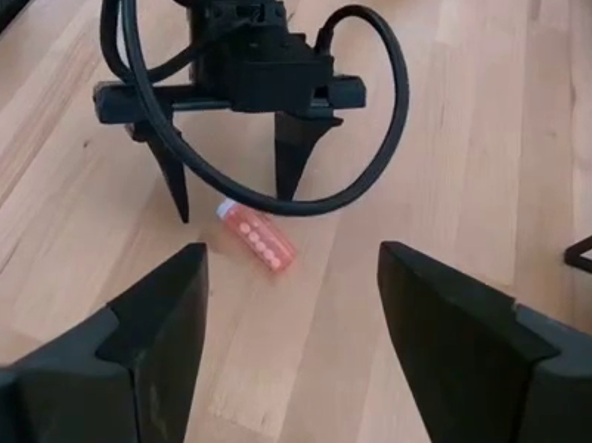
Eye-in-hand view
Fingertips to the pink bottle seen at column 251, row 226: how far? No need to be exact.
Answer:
Approx. 25 centimetres.
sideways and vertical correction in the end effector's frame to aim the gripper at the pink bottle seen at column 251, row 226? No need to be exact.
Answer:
Left 1 centimetre / down 10 centimetres.
